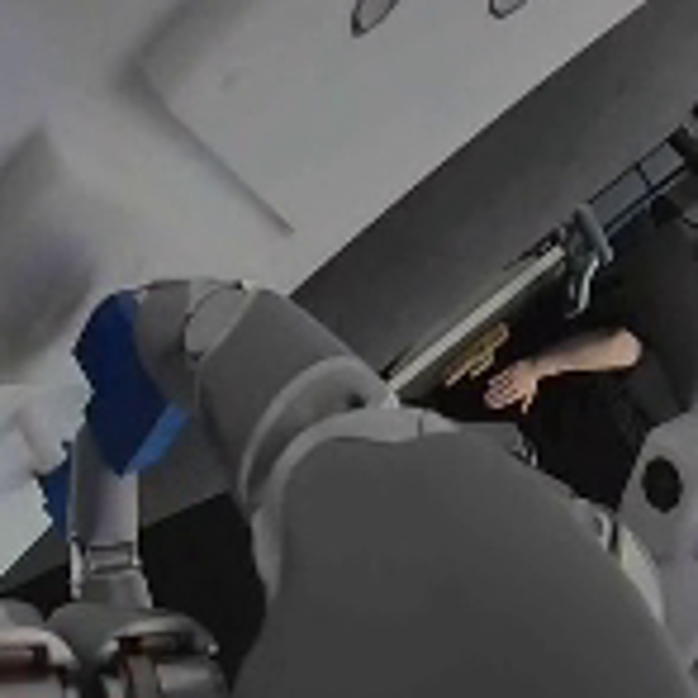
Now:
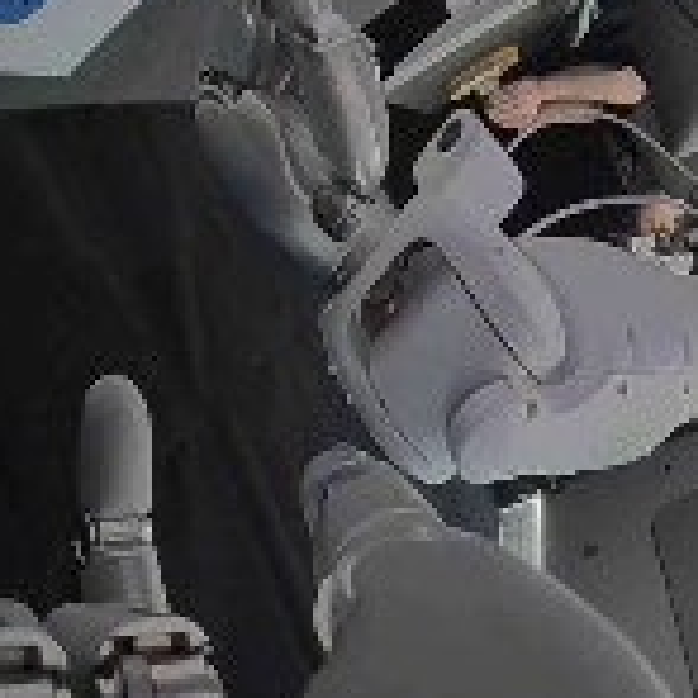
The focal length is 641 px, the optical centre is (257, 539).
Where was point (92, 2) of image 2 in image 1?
out of view
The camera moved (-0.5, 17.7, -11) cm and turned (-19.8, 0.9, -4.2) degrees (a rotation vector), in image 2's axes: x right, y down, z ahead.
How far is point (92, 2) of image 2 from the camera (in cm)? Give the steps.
Same point in image 1: out of view, so can't triangulate
Depth ≈ 33.7 cm
